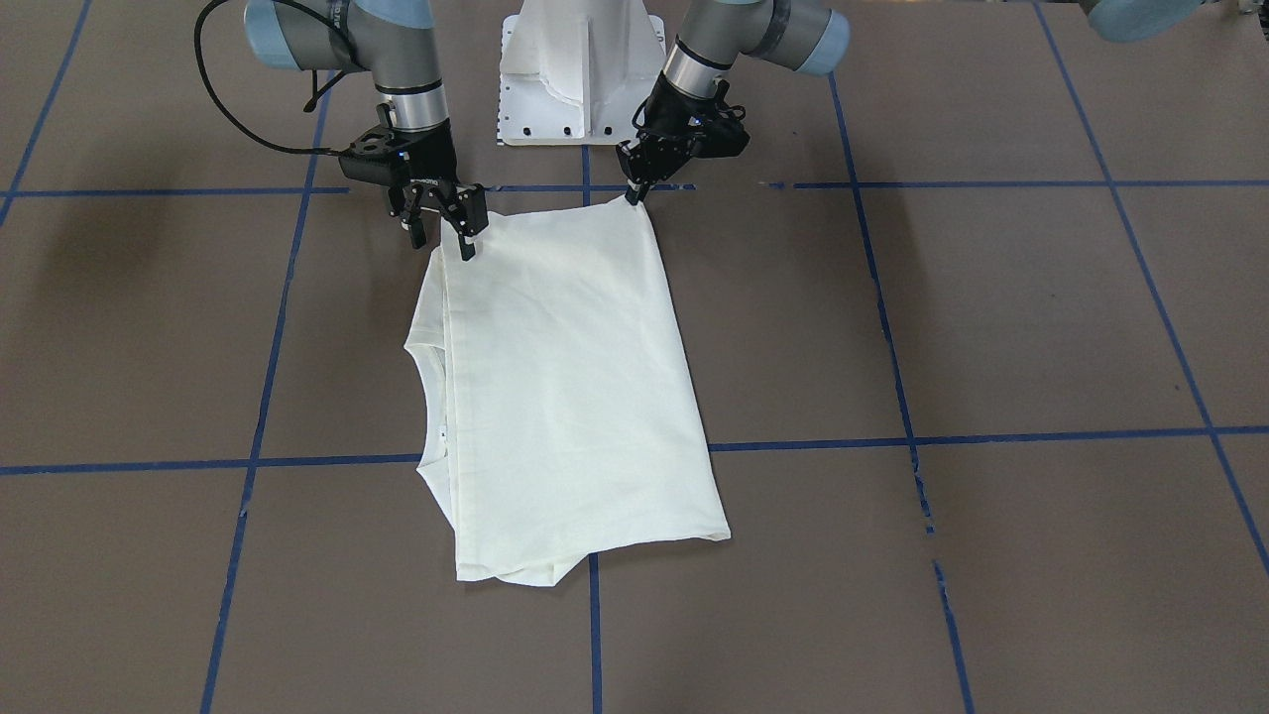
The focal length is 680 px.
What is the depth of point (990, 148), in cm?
106.9
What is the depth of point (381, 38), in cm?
71.5
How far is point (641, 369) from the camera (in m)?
0.871
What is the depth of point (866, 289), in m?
0.956
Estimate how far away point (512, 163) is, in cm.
101.3
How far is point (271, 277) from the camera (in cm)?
91.8
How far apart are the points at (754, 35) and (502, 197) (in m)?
0.412
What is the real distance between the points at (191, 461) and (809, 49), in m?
0.873
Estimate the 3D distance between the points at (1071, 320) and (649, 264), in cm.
58.5
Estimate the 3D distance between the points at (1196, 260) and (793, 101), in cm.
63.2
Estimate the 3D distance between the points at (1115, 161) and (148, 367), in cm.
140.7
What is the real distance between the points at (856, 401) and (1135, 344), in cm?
40.2
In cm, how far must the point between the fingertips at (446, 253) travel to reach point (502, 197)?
12.6
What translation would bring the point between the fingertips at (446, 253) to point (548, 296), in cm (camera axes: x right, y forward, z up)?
13.8, -0.8, -5.8
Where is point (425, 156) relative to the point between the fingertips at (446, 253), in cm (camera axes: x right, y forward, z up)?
1.1, -12.5, 9.3
